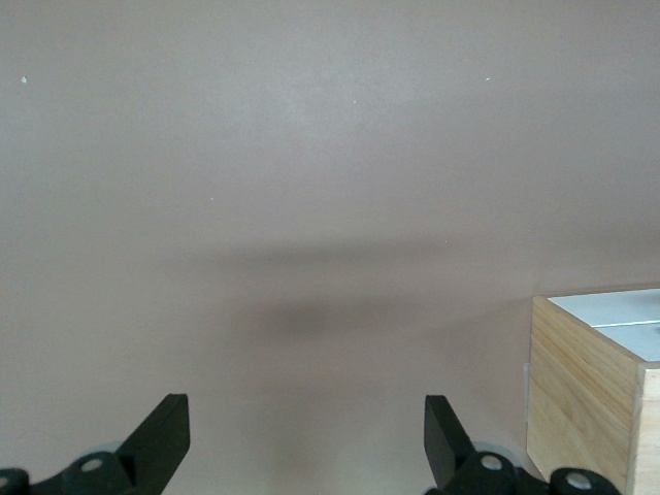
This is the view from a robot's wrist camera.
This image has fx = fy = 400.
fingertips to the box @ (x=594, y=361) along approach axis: 26.4 cm
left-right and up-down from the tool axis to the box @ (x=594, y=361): 29.6 cm right, 8.1 cm down
